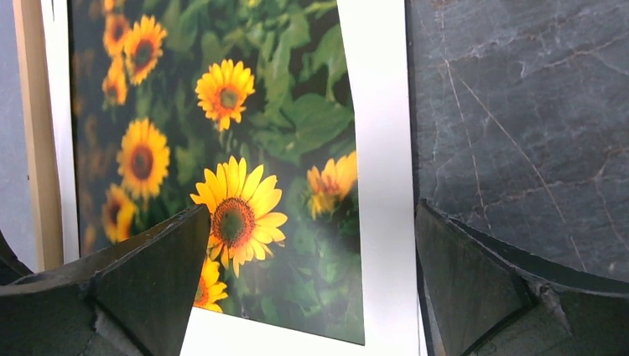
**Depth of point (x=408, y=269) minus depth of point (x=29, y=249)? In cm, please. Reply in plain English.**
Estimated -19.7 cm.

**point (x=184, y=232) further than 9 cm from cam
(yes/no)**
Yes.

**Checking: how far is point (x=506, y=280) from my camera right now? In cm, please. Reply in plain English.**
It's 7.8 cm away.

